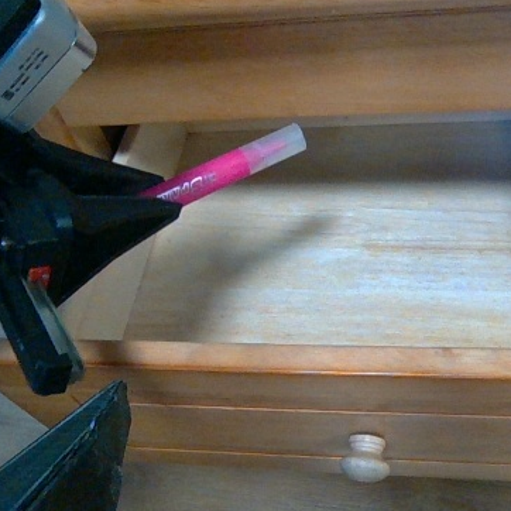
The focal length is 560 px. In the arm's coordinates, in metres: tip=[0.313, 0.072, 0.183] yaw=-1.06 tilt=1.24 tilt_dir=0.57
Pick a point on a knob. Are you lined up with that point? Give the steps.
Knob: pixel (366, 458)
Going straight down, the gripper lands: below the picture
Gap right in the picture ≈ -0.003 m
Gap up in the picture ≈ 0.059 m
Picture right, in the arm's axes = (cos(yaw), sin(yaw)) = (cos(-1.06), sin(-1.06)) = (0.489, -0.872)
Picture up, in the arm's axes = (-sin(yaw), cos(yaw)) = (0.872, 0.489)
Move = gap right * picture right + gap up * picture up = -0.003 * (0.489, -0.872) + 0.059 * (0.872, 0.489) = (0.050, 0.031) m
Target = tip + move = (0.313, 0.072) + (0.050, 0.031) = (0.363, 0.103) m
Length of the move = sqrt(0.050^2 + 0.031^2) = 0.059 m
Lined up (within 0.02 m)? 0.059 >= 0.02, so no
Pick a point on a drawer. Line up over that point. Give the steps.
Drawer: pixel (417, 270)
Going straight down, the gripper lands: below the picture
Gap right in the picture ≈ 0.038 m
Gap up in the picture ≈ 0.203 m
Picture right, in the arm's axes = (cos(yaw), sin(yaw)) = (cos(-1.06), sin(-1.06)) = (0.489, -0.872)
Picture up, in the arm's axes = (-sin(yaw), cos(yaw)) = (0.872, 0.489)
Move = gap right * picture right + gap up * picture up = 0.038 * (0.489, -0.872) + 0.203 * (0.872, 0.489) = (0.196, 0.066) m
Target = tip + move = (0.313, 0.072) + (0.196, 0.066) = (0.509, 0.138) m
Length of the move = sqrt(0.196^2 + 0.066^2) = 0.207 m
Lined up already (within 0.02 m)? 0.207 >= 0.02, so no
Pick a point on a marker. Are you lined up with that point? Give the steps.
Marker: pixel (226, 167)
Going straight down, the gripper lands: below the picture
Gap right in the picture ≈ -0.064 m
Gap up in the picture ≈ 0.185 m
Picture right, in the arm's axes = (cos(yaw), sin(yaw)) = (cos(-1.06), sin(-1.06)) = (0.489, -0.872)
Picture up, in the arm's axes = (-sin(yaw), cos(yaw)) = (0.872, 0.489)
Move = gap right * picture right + gap up * picture up = -0.064 * (0.489, -0.872) + 0.185 * (0.872, 0.489) = (0.130, 0.146) m
Target = tip + move = (0.313, 0.072) + (0.130, 0.146) = (0.443, 0.218) m
Length of the move = sqrt(0.130^2 + 0.146^2) = 0.195 m
Lined up (within 0.02 m)? 0.195 >= 0.02, so no
